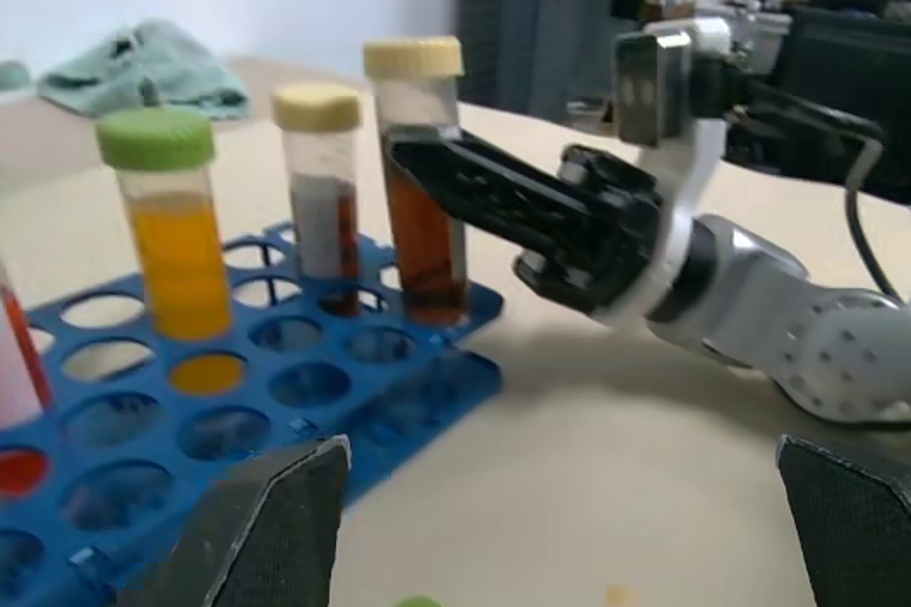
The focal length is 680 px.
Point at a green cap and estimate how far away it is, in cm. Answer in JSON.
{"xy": [155, 139], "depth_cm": 20.2}
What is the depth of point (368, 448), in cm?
26.1
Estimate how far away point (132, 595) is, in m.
0.06
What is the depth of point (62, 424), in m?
0.20
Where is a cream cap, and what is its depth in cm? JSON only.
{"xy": [407, 59], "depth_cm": 22.5}
